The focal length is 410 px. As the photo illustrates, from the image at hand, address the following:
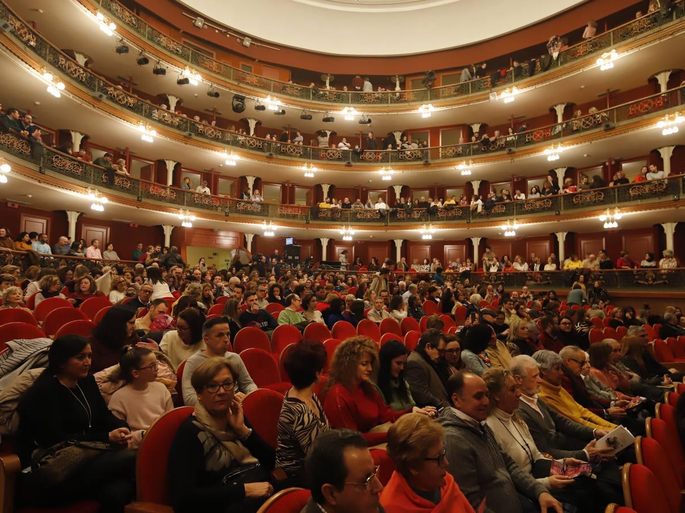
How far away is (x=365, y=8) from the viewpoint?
20393 mm

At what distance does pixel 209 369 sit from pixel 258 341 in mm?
2153

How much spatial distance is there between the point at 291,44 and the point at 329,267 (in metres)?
11.2

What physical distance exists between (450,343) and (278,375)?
1403mm

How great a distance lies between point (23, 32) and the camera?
9.57 metres

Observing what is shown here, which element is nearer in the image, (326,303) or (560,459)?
(560,459)

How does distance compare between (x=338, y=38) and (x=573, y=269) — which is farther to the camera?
(x=338, y=38)

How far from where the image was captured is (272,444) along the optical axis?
7.27 ft

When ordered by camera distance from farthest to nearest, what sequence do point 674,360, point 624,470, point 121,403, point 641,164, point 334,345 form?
point 641,164, point 674,360, point 334,345, point 121,403, point 624,470

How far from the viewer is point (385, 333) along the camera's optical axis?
5386mm

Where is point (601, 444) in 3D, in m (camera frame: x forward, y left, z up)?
(2.30, -1.45, -1.06)

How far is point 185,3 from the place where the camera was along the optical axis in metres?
16.4

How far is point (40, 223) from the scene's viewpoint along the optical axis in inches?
519

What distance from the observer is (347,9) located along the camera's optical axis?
20.4 m

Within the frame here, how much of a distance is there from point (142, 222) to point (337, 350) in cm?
1556

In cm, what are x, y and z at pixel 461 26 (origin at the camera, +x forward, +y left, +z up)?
(1925, -559, 1082)

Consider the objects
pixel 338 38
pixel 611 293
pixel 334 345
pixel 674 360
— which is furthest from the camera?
pixel 338 38

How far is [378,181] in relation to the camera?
66.2 feet

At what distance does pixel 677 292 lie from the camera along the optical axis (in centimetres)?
1135

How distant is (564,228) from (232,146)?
13550 millimetres

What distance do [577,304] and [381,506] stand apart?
10.1 metres

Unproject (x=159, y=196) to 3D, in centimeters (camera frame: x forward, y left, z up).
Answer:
(1484, 663, 218)

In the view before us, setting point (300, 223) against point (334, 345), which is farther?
point (300, 223)
